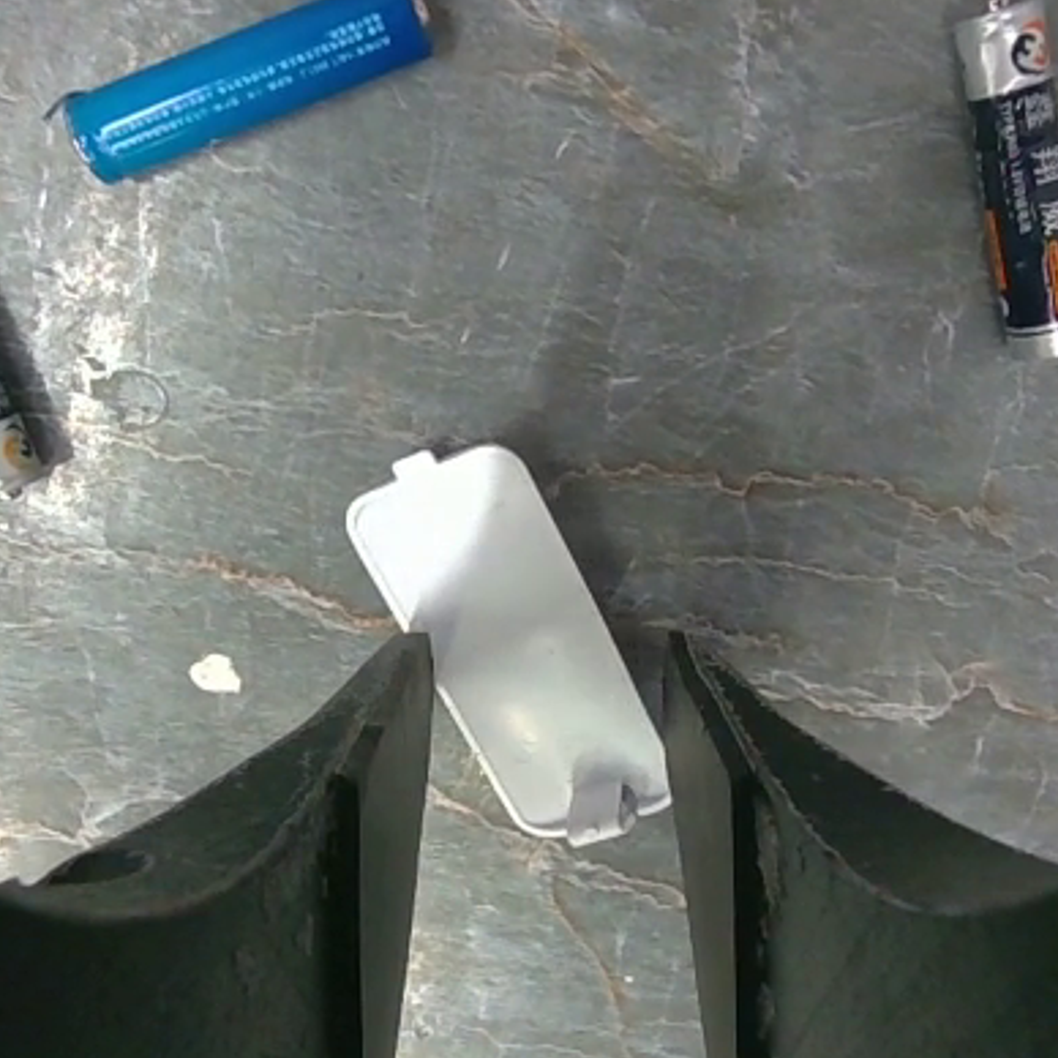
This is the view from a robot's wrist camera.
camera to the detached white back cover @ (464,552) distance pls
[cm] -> The camera is 14.4 cm from the detached white back cover @ (464,552).
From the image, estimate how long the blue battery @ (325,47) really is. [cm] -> close to 4.2 cm
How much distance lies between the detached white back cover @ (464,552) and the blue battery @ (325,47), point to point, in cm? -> The distance is about 6.4 cm.
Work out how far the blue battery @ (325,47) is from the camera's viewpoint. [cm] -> The depth is 11.9 cm.
